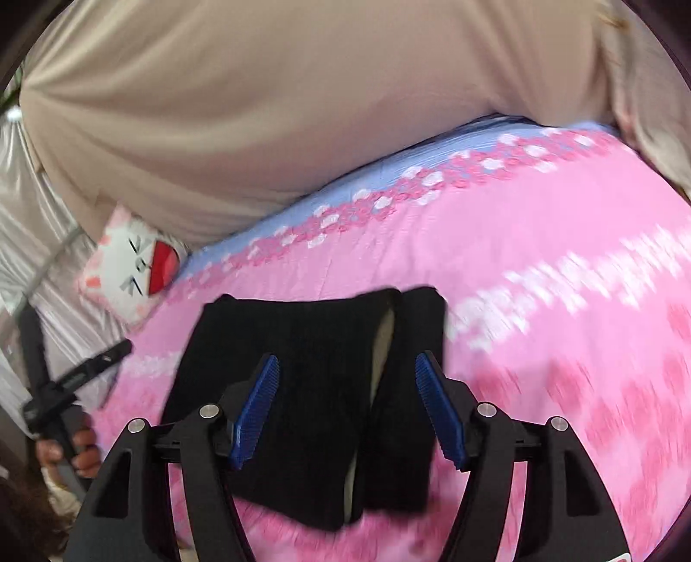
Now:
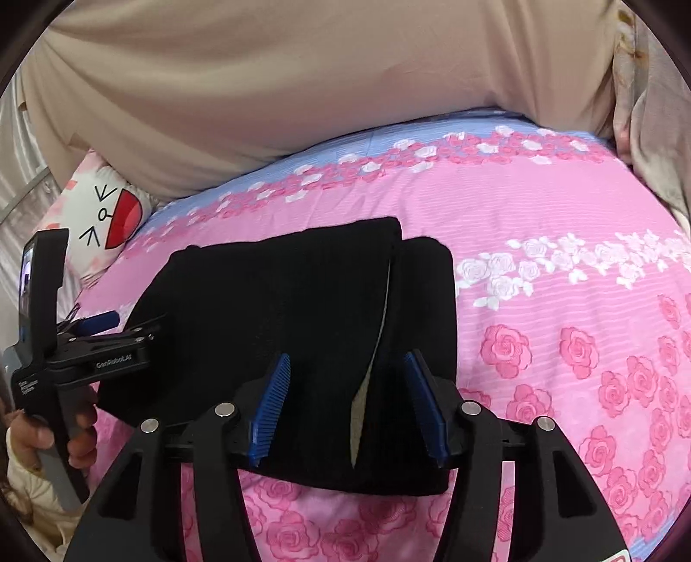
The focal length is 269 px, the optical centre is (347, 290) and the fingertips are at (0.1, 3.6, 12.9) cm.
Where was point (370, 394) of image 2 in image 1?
[363, 443]
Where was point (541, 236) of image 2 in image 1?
[540, 262]
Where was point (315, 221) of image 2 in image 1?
[334, 269]
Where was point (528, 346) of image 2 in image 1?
[518, 387]
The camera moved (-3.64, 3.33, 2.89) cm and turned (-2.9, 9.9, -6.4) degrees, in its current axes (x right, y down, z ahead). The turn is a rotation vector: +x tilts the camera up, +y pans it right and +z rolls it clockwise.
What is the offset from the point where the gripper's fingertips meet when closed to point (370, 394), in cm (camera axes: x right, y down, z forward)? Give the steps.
Match in image 1: (363, 443)
Lens distortion: noticeable, but triangulation still works here
Without the rotation = (363, 443) rotated by (2.9, -9.9, 6.4) degrees = (300, 425)
Shift in x = 300 - 370 = -70 px
Pixels from centre = 300 - 347 = -47 px
Depth = (focal length · move right - pixels from centre · move ahead) / shift = (269 · (-3.64) - (-47) · 2.89) / (-70) = (-979.16 - (-135.83)) / (-70) = -843.33 / (-70) = 12.0 cm
Right of the camera ≈ 1.1 cm
Down from the camera ≈ 4.9 cm
Offset = (right, down, depth) - fingertips = (1.1, 4.9, 12.0) - (0.1, 3.6, 12.9) = (1.0, 1.3, -0.9) cm
Would the fingertips close on that exact spot? maybe
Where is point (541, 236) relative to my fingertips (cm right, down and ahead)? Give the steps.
Match in image 1: (540, 262)
Lens distortion: too large to triangulate
Depth ≈ 20.4 cm
Right of the camera ≈ 18.7 cm
Down from the camera ≈ -5.1 cm
Offset = (right, down, depth) - fingertips = (18.7, -5.1, 20.4) - (0.1, 3.6, 12.9) = (18.6, -8.7, 7.5) cm
Would the fingertips close on that exact spot? no
